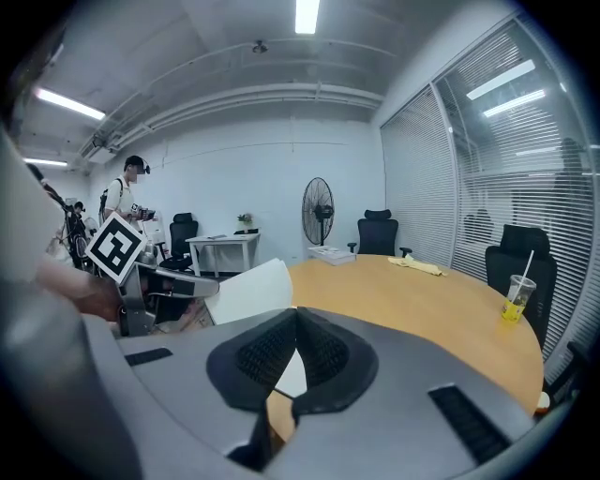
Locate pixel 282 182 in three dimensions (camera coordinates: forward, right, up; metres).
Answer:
(2.034, -0.235, 0.813)

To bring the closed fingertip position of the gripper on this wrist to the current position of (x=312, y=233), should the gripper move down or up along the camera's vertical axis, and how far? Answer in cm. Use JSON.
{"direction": "up", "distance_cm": 8.8}

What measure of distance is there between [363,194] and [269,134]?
5.716ft

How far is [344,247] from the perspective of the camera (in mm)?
2150

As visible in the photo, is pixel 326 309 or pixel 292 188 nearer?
pixel 326 309

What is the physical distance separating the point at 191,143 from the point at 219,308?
2994 mm

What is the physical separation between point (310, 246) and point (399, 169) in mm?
1637

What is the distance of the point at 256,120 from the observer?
6.132ft

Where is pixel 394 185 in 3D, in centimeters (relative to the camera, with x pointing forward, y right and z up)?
(161.8, 128.0, 68.7)

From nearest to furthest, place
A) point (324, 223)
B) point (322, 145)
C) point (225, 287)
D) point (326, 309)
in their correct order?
1. point (225, 287)
2. point (326, 309)
3. point (324, 223)
4. point (322, 145)

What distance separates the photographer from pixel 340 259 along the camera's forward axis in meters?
0.72

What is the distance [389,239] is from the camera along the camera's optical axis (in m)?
1.56

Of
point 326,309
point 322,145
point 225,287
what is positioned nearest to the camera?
point 225,287

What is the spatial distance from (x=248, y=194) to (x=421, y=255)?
2371 mm

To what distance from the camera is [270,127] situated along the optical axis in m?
1.90

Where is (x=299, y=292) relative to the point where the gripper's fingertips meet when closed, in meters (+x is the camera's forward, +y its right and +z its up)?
(0.357, 0.011, -0.140)

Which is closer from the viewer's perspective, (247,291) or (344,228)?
(247,291)

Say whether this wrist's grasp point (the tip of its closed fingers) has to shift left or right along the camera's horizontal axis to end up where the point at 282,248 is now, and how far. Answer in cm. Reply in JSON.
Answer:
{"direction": "left", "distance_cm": 23.8}

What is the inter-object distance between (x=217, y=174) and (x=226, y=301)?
2393mm

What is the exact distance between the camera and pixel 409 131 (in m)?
1.16

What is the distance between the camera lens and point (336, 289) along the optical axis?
478 millimetres

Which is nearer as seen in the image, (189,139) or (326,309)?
(326,309)

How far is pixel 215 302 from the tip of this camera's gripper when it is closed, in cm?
14.8

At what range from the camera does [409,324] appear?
265mm

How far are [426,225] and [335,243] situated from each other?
1.25m

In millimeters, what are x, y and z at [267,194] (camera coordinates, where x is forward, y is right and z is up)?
(2055, -462, 633)

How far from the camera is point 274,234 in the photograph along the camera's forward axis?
215.0 cm
